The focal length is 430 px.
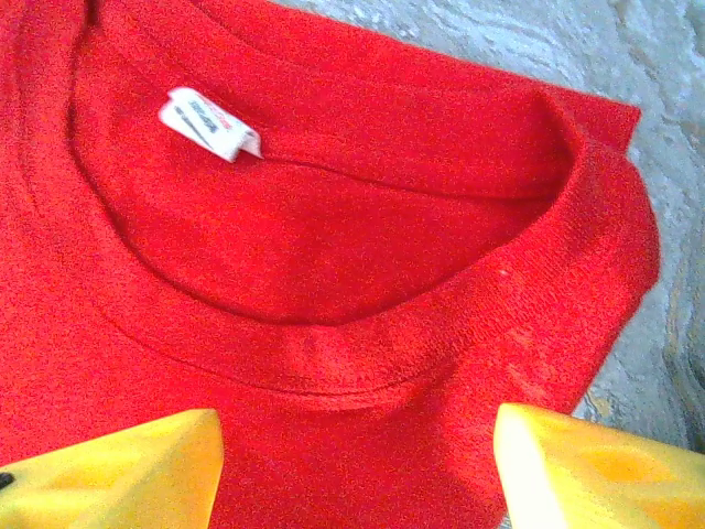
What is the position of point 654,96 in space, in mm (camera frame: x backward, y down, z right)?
(-129, -51, 91)

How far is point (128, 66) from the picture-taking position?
5.82 inches

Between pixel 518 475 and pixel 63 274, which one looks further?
pixel 63 274

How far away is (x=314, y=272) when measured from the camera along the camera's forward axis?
0.132 metres

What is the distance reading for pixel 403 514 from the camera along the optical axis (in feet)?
0.428

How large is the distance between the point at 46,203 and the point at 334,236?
4.02 inches

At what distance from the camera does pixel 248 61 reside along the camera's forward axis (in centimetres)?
14.1

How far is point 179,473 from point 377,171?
93 millimetres

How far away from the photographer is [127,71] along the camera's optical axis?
5.83 inches

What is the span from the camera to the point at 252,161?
0.451 feet

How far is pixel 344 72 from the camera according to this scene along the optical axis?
0.458 ft

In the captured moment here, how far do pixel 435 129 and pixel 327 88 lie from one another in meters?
0.037

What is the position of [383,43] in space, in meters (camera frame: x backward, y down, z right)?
(-0.136, -0.071, 0.010)

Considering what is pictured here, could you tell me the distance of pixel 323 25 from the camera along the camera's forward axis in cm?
14.0

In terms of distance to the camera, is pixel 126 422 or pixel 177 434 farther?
pixel 126 422

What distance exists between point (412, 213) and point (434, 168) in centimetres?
1.5
